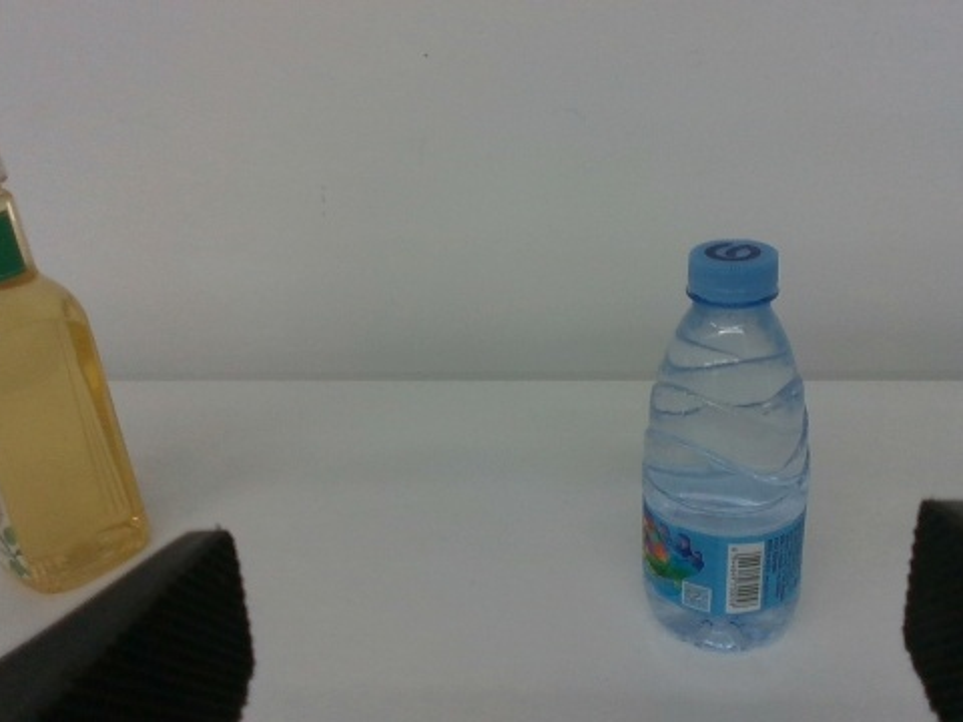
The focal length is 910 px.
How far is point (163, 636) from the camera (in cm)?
9.7
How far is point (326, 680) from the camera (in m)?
0.372
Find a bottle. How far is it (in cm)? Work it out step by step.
Location: (727, 440)
Edge pixels: (715, 648), (739, 241)
Span in the image = sqrt((739 - 715)**2 + (648 - 241)**2) = 408 px
Real span ~ 16.3 cm
Depth = focal length * real span / span in the image = 910 * 16.3 / 408 = 36.4 cm
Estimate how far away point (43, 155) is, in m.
0.630
